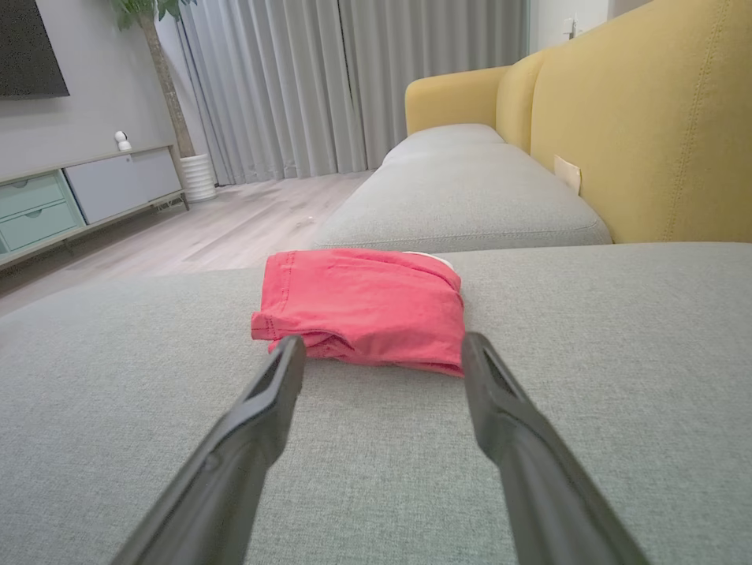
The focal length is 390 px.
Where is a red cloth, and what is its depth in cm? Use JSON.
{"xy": [371, 304], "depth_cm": 26.7}
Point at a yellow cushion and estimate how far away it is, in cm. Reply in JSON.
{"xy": [708, 107], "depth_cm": 47.3}
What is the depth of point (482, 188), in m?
0.807
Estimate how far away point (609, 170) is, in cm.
70.8
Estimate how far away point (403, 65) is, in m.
3.342
